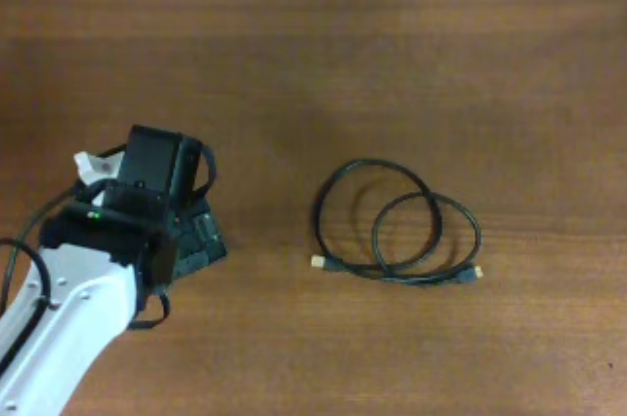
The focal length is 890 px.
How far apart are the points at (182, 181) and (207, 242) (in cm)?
13.3
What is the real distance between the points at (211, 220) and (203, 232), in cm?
1.3
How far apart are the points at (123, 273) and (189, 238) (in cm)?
21.7
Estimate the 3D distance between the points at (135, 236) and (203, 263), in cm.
19.5
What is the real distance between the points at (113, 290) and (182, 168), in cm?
15.1
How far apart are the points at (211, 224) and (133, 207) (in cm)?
15.6
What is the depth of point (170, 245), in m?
0.63
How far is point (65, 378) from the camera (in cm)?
52.3
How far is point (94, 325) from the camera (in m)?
0.55
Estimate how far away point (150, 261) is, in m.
0.61
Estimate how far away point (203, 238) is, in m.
0.81
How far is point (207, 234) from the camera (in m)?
0.81
